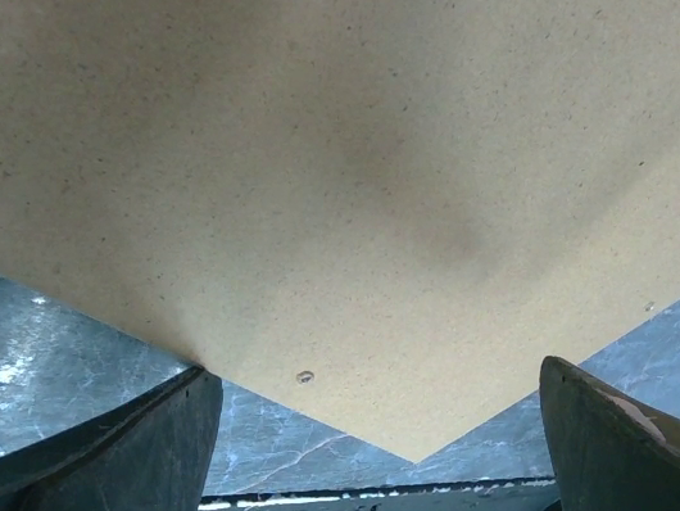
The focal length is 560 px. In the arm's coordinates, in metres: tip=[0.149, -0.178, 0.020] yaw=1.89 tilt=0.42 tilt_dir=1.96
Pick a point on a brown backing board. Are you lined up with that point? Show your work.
Brown backing board: pixel (384, 191)
Where the gripper would land: (354, 329)
Error right in the image: about 0.008 m
Error up in the image: about 0.048 m
Image right, in the arm's axes = (cos(yaw), sin(yaw)) = (cos(1.89), sin(1.89)) = (-0.314, 0.949)
Image up, in the arm's axes = (-sin(yaw), cos(yaw)) = (-0.949, -0.314)
Move = error right * image right + error up * image up = 0.008 * (-0.314, 0.949) + 0.048 * (-0.949, -0.314) = (-0.048, -0.007) m
New position = tip + move = (0.149, -0.178) + (-0.048, -0.007) = (0.101, -0.185) m
Distance to move = sqrt((-0.048)^2 + (-0.007)^2) = 0.049 m
Lined up (within 0.02 m)? 0.049 >= 0.02, so no
